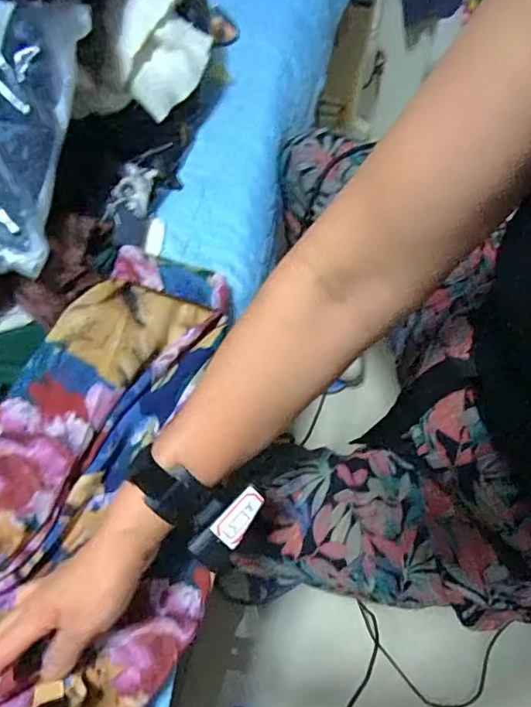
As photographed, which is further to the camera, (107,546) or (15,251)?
(15,251)

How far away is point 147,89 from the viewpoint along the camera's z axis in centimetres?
60.8

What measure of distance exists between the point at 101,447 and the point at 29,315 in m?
0.13

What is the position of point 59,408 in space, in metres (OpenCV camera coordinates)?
(-0.180, 0.053, 0.456)

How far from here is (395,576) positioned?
17.27 inches

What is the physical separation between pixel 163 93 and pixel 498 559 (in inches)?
23.07

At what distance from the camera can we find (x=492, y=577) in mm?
410

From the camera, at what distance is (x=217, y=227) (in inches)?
24.24

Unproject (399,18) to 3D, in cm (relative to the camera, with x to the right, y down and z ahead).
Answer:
(27.1, -65.3, 113.3)

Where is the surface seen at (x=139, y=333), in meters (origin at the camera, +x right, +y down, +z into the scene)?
(-0.119, -0.014, 0.504)

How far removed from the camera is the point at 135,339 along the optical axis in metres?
0.50

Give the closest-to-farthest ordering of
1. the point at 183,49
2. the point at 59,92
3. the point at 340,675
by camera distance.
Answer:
1. the point at 59,92
2. the point at 183,49
3. the point at 340,675

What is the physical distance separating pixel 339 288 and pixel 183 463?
152mm

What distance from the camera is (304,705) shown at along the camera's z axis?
2.575 feet

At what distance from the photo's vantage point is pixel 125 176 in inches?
23.08

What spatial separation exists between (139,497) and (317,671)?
71.2 cm

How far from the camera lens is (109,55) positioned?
57.1 centimetres

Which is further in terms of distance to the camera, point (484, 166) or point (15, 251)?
point (15, 251)

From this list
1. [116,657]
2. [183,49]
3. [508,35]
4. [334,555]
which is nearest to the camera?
[508,35]

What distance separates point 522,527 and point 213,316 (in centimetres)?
34.2

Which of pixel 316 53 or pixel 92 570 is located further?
pixel 316 53

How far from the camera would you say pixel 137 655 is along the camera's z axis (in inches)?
15.11

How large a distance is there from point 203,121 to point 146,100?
88 mm
